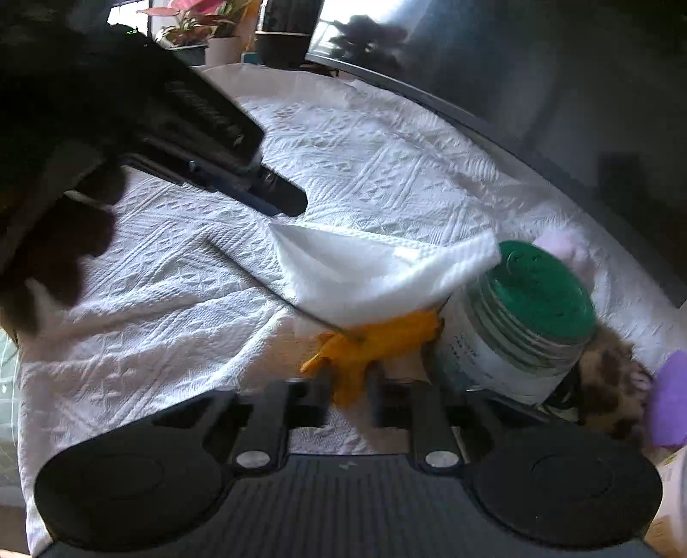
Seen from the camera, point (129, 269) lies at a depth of 19.0 cm.
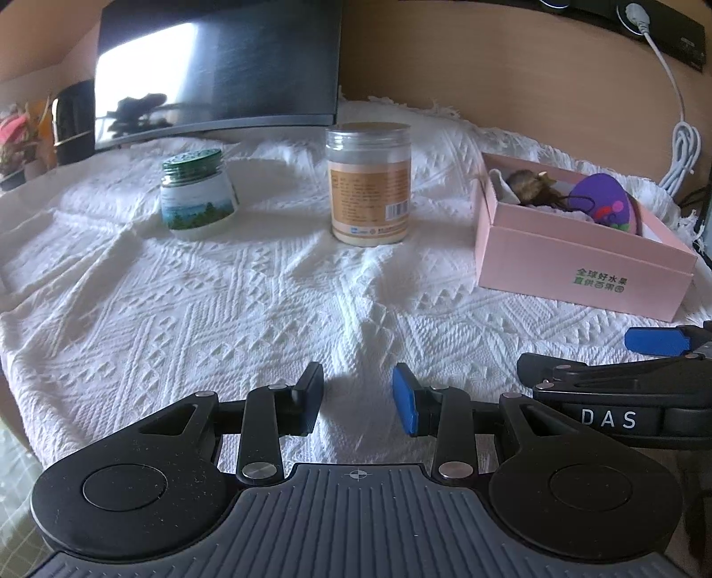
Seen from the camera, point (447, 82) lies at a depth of 39.5 cm.
